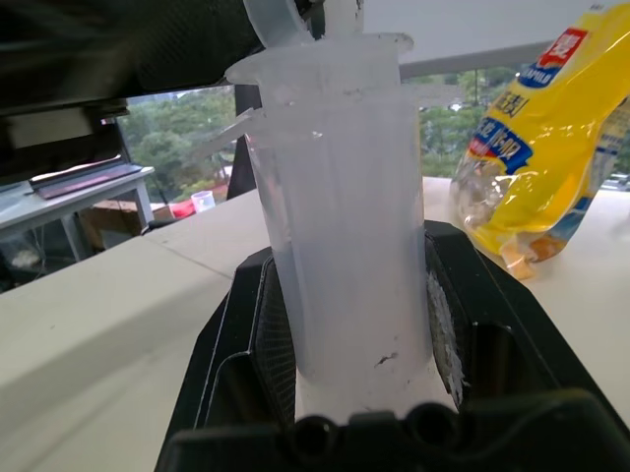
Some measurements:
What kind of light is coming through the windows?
Daylight
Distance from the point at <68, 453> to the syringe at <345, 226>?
roughly 24.2 cm
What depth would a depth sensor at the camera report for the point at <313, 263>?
roughly 7.5 cm
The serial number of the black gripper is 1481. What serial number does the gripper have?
The gripper's serial number is 1481.
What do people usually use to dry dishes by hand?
A dish towel
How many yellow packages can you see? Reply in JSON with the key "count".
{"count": 1}
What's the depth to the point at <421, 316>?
roughly 8.1 cm
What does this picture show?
A black gripper holds a translucent white plastic tube with a flared rim above a white surface, with a yellow package and windows behind it.
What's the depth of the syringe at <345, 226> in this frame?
roughly 7.2 cm
